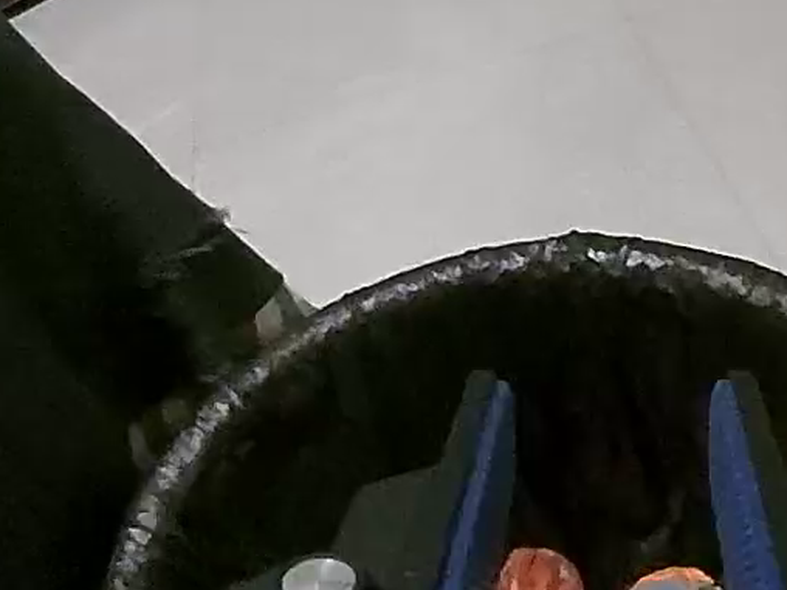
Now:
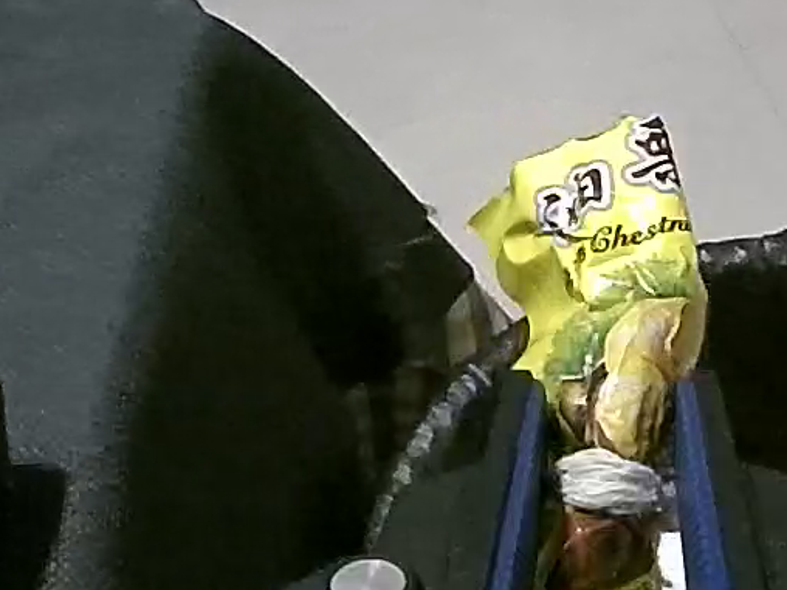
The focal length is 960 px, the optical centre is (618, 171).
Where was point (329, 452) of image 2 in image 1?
[82, 472]
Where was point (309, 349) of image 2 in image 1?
[64, 365]
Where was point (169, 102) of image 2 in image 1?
out of view
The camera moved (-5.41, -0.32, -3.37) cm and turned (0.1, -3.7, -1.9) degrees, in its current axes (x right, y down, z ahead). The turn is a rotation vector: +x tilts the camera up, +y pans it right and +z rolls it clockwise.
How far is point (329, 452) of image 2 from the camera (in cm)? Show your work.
Same point in image 1: (82, 472)
Lens distortion: too large to triangulate
Depth by eye ≈ 28.6 cm
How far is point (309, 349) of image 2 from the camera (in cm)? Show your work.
Same point in image 1: (64, 365)
Lens distortion: too large to triangulate
Depth by eye ≈ 29.9 cm
